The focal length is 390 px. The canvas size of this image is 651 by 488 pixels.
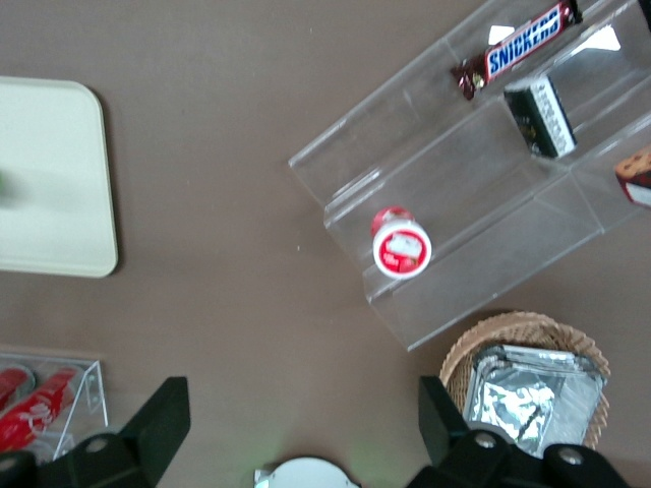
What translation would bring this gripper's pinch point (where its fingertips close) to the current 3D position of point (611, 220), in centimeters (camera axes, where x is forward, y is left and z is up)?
(21.9, -28.1, 7.7)

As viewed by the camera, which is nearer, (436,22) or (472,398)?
(436,22)

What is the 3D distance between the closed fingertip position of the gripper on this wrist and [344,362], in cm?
47.5

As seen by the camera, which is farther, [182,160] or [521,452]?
[182,160]

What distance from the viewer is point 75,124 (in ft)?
1.68

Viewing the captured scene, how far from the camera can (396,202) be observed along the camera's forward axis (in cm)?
46.6

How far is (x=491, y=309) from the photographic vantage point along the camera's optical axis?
57.0 centimetres

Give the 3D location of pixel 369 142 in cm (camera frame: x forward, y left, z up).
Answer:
(50.8, -5.1, 13.2)

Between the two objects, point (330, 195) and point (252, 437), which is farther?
point (252, 437)

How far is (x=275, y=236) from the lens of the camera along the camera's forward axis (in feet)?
1.81

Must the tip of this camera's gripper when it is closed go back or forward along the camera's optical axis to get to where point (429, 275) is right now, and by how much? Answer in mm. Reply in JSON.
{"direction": "forward", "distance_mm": 251}

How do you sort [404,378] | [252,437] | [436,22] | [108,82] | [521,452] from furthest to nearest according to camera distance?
[252,437] > [404,378] > [108,82] > [436,22] > [521,452]

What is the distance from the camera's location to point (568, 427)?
0.55 meters

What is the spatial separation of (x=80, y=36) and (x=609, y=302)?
79.5 centimetres

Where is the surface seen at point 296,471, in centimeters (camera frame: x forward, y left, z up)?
(64.2, 5.6, -37.4)

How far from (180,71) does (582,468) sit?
543 mm

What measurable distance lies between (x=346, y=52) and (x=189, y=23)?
19.4 centimetres

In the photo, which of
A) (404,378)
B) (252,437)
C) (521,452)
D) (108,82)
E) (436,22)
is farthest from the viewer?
(252,437)

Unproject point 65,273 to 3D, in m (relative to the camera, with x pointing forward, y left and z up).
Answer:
(0.581, 0.396, -0.044)

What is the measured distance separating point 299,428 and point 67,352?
397 millimetres

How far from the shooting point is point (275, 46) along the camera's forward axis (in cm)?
47.7

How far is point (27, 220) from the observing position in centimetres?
55.8

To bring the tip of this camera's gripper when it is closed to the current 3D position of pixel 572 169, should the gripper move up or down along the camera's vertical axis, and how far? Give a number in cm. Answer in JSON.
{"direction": "up", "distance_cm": 12.4}

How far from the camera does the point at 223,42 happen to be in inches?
18.82

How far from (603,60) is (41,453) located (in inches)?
35.59

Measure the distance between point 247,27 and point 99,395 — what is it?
61.3cm

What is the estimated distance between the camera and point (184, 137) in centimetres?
51.5
